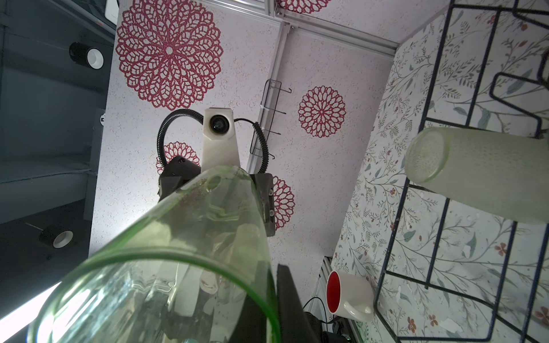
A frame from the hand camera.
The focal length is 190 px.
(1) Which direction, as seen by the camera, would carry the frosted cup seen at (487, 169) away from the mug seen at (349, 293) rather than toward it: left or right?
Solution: right
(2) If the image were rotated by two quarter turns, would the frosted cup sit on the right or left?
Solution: left
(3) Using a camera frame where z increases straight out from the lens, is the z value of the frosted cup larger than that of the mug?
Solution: no
